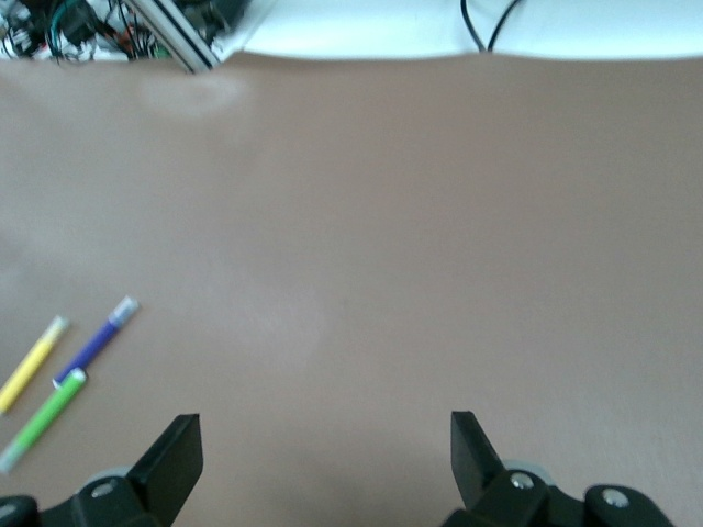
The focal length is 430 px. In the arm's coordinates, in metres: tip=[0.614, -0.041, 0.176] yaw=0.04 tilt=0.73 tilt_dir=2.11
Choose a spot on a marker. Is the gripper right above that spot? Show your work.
Marker: pixel (127, 306)
Going straight down, the gripper lands at: (436, 457)
Error right in the picture ~ -0.354 m
Error up in the picture ~ 0.181 m
Picture right, in the arm's axes = (cos(yaw), sin(yaw)) = (cos(0.04), sin(0.04)) = (0.999, 0.040)
Picture up, in the arm's axes = (-sin(yaw), cos(yaw)) = (-0.040, 0.999)
Move = error right * picture right + error up * picture up = -0.354 * (0.999, 0.040) + 0.181 * (-0.040, 0.999) = (-0.361, 0.167) m
New position = tip + move = (0.614, -0.041) + (-0.361, 0.167) = (0.253, 0.126) m
Distance to move = sqrt((-0.361)**2 + 0.167**2) = 0.398 m
Lined up (within 0.02 m)? 0.398 >= 0.02, so no
